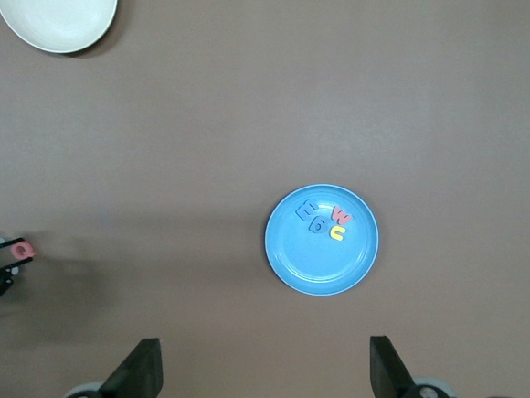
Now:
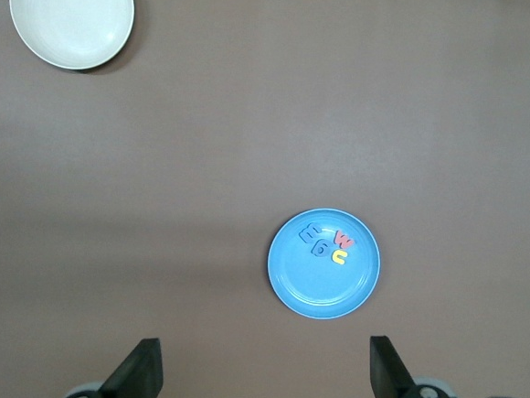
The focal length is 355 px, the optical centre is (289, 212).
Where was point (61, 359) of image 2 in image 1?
[68, 342]
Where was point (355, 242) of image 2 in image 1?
[353, 217]
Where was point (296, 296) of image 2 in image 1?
[295, 274]
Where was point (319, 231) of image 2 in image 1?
[316, 207]
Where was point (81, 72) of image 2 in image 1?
[69, 56]
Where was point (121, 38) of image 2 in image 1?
[107, 19]
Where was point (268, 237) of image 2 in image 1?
[264, 216]
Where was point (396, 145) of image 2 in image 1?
[392, 116]
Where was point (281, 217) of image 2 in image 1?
[277, 195]
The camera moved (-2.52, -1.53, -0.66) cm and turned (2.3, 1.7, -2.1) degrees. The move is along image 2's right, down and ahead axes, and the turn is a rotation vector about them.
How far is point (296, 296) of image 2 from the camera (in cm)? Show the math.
In image 1: (295, 274)
Lens distortion: small
With the camera's turn undone = (295, 274) rotated by (-2.3, -1.7, 2.1) degrees = (282, 289)
Disparity in x = 282 − 296 = -14 px
Pixels from centre = 282 − 289 = -7 px
Depth = (focal length × move right − pixels from centre × move ahead) / disparity = (355 × (-2.52) − (-7) × (-0.66)) / (-14) = (-894.6 − 4.62) / (-14) = -899.22 / (-14) = 64.2 cm
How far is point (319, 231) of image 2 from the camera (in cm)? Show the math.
In image 1: (316, 207)
Lens distortion: small
With the camera's turn undone = (316, 207) rotated by (-2.3, -1.7, 2.1) degrees = (305, 222)
Disparity in x = 305 − 319 = -14 px
Pixels from centre = 305 − 289 = 16 px
Depth = (focal length × move right − pixels from centre × move ahead) / disparity = (355 × (-2.52) − 16 × (-0.66)) / (-14) = (-894.6 − (-10.56)) / (-14) = -884.04 / (-14) = 63.1 cm
